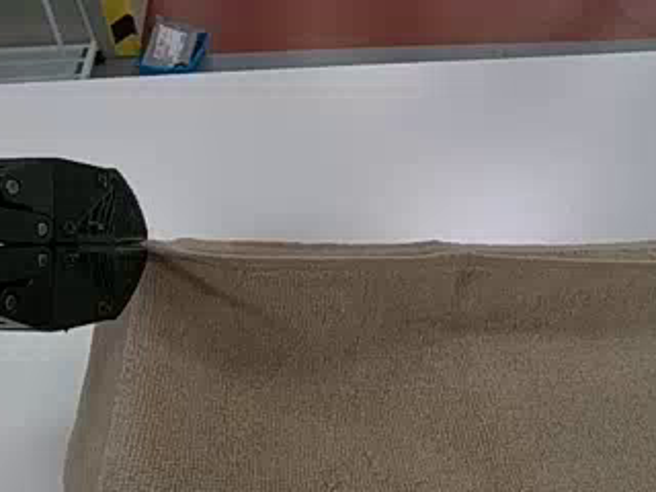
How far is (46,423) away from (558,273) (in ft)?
1.084

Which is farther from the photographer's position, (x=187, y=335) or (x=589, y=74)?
(x=589, y=74)

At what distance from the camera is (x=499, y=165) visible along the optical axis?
38.7 cm

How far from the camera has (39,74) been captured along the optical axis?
1657mm

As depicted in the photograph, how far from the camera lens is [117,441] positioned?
0.756ft

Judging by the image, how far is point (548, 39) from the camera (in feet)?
7.492

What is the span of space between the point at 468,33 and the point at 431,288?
7.633 ft

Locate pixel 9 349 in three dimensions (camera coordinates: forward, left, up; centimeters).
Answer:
(25.2, 19.2, -6.2)

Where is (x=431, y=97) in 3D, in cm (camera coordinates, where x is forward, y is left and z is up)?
(44.1, -10.0, 14.5)

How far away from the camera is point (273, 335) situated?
280 millimetres

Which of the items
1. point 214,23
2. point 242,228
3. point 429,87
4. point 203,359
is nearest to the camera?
point 203,359

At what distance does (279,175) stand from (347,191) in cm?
5.7

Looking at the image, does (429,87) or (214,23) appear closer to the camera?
(429,87)

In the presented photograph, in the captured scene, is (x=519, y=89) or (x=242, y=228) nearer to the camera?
(x=242, y=228)

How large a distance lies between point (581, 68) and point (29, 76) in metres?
1.911

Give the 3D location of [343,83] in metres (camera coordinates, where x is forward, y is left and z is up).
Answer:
(0.445, -0.015, 0.163)

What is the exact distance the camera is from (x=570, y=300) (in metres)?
0.310

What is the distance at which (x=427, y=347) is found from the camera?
0.957 feet

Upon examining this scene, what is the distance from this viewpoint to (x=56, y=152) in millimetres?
353

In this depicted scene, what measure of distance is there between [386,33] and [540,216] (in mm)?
2116

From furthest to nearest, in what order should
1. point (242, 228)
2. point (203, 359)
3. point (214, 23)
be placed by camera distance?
point (214, 23) → point (242, 228) → point (203, 359)

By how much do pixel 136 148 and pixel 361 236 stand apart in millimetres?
205

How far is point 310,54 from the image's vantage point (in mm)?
2030
